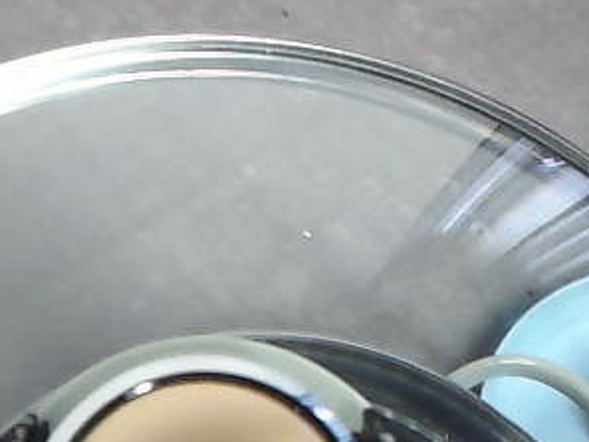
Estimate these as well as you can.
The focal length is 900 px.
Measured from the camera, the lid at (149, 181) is 50 centimetres away.
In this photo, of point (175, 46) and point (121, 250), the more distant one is point (121, 250).
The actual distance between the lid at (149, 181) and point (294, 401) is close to 41 centimetres.
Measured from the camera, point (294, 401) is 11 centimetres away.
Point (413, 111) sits 22 centimetres from the camera.
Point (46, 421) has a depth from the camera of 12 centimetres.
